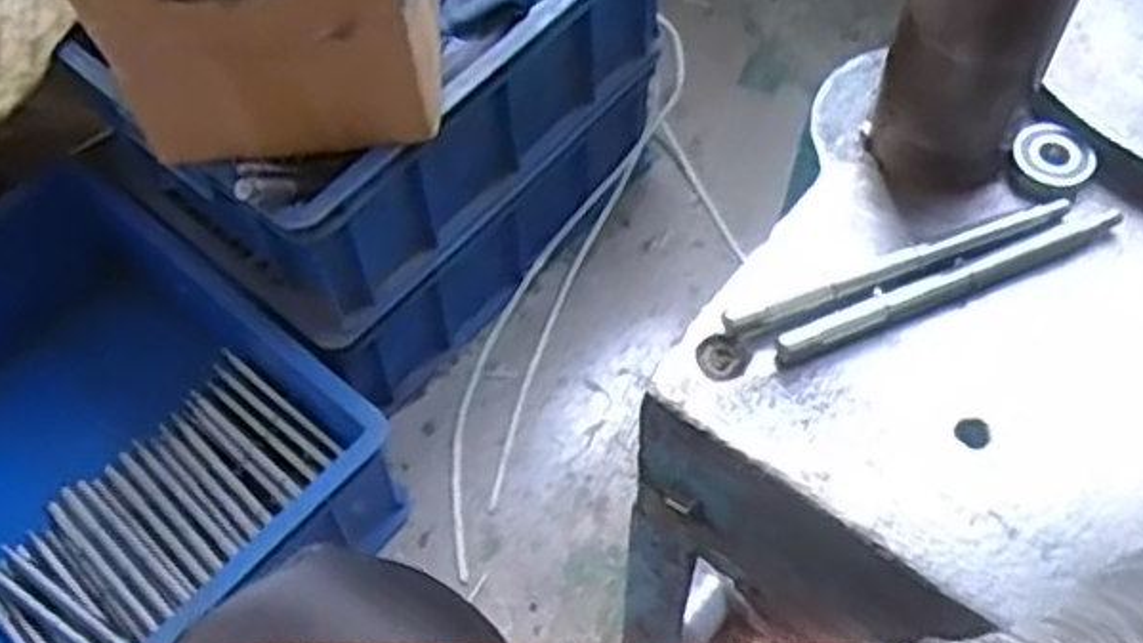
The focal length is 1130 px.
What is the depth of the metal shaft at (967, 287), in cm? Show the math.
Endpoints: (775, 354), (1121, 215)
True size: about 15.7 cm
Size in the image = sqrt((1121 - 775)^2 + (354 - 215)^2) = 373 px
Depth = focal length * true size / size in the image = 1130 * 15.7 / 373 = 47.6 cm
